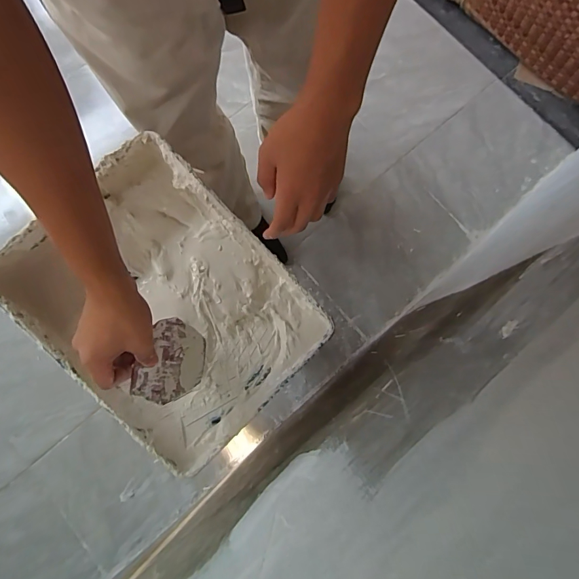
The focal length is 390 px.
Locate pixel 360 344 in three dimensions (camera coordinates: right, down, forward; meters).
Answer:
(0.174, 0.134, 0.954)

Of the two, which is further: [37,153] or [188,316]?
[188,316]

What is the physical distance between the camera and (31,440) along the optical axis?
0.89 meters

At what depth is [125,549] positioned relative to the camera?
851mm

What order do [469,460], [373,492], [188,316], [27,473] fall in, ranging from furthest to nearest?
1. [27,473]
2. [188,316]
3. [373,492]
4. [469,460]

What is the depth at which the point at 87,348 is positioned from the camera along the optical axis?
37.8cm

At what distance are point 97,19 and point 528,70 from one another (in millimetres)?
1220

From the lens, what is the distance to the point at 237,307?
51.3 centimetres

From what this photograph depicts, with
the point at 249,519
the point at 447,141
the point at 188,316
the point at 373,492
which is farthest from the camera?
the point at 447,141

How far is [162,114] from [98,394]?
387 mm

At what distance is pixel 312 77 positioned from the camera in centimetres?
32.2

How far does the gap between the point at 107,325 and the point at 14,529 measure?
810 mm

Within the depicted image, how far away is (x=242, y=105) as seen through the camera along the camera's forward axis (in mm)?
1096

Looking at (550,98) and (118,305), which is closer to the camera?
(118,305)

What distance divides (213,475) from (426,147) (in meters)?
0.99

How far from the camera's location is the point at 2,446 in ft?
2.91

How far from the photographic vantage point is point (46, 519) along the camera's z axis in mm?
859

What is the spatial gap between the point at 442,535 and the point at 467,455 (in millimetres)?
52

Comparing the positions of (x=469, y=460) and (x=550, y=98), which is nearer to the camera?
(x=469, y=460)

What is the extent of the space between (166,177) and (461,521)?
0.51 meters

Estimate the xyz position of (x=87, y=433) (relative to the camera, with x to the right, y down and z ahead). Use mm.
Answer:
(-462, 328, 890)

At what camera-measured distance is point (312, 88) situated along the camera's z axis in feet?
1.07

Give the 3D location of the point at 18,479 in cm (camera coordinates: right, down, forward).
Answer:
(-60.4, 42.5, 87.0)
